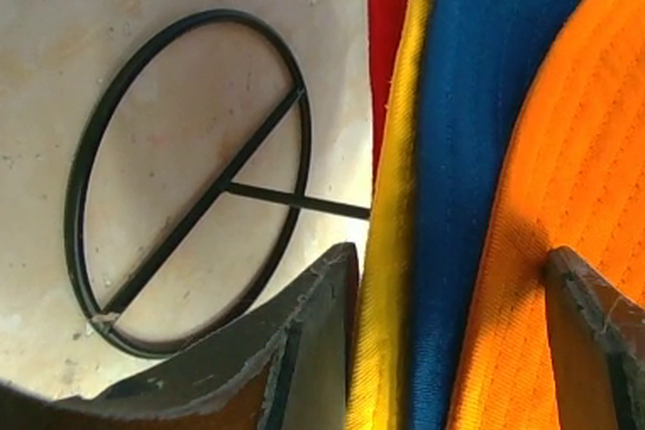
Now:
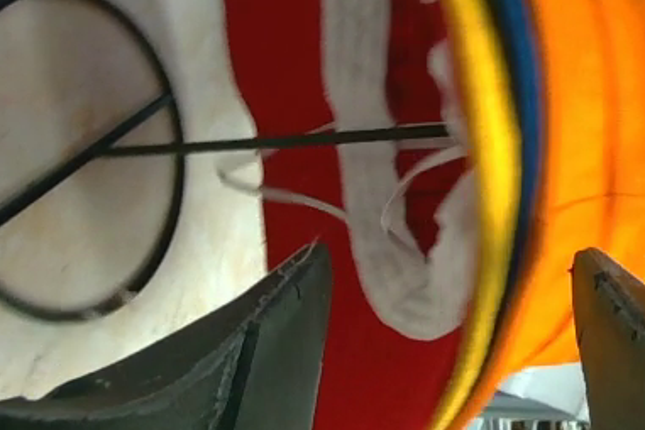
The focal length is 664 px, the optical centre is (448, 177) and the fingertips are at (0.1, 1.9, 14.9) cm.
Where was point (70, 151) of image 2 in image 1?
[205, 183]
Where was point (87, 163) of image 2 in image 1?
[219, 196]
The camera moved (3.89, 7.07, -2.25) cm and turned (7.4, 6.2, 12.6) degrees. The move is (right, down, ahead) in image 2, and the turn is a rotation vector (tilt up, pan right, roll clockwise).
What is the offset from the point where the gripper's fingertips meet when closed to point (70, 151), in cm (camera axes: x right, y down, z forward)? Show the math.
Match in image 1: (205, 183)
Lens distortion: small
With the camera's turn undone = (205, 183) rotated by (-7.4, -6.2, -12.6) degrees = (133, 336)
Shift in y = 336 - 151 = 185 px
Pixels from centre = 336 - 177 = 159 px
Depth = (focal length · move down - pixels from centre · move ahead) / shift = (664 · 7.07 - 159 · (-2.25)) / 185 = (4694.48 - (-357.75)) / 185 = 5052.23 / 185 = 27.3 cm
Right of the camera ≈ -15.8 cm
Down from the camera ≈ -1.1 cm
Offset = (right, down, depth) - fingertips = (-15.8, -1.1, 27.3) - (0.1, 1.9, 14.9) = (-15.9, -3.0, 12.4) cm
Would closing now pinch that exact spot? no
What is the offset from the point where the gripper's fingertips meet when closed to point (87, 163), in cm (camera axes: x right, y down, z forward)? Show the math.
Match in image 1: (219, 196)
Lens distortion: small
With the camera's turn undone = (219, 196) rotated by (-7.4, -6.2, -12.6) degrees = (151, 346)
Shift in y = 346 - 163 = 183 px
Pixels from centre = 346 - 177 = 169 px
Depth = (focal length · move down - pixels from centre · move ahead) / shift = (664 · 7.07 - 169 · (-2.25)) / 183 = (4694.48 - (-380.25)) / 183 = 5074.73 / 183 = 27.7 cm
Right of the camera ≈ -15.3 cm
Down from the camera ≈ -0.6 cm
Offset = (right, down, depth) - fingertips = (-15.3, -0.6, 27.7) - (0.1, 1.9, 14.9) = (-15.4, -2.5, 12.8) cm
Would closing now pinch that exact spot? no
